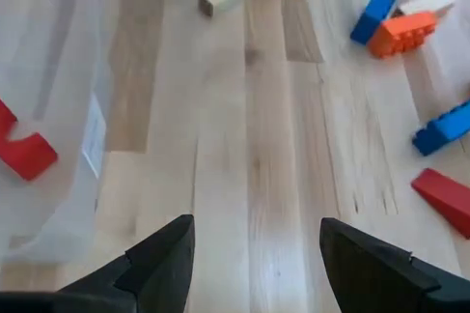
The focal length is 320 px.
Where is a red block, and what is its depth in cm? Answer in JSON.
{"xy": [28, 154], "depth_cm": 22.6}
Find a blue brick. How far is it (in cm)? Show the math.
Location: (446, 128)
Endpoints: (445, 113), (459, 138)
Span in the image = √((459 - 445)² + (138 - 113)²) = 29 px
Real span ≈ 2.5 cm
Depth = focal length · real span / span in the image = 320 · 2.5 / 29 = 27.6 cm
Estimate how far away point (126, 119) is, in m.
0.28
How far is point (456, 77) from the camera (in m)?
0.34
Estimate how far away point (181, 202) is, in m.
0.25
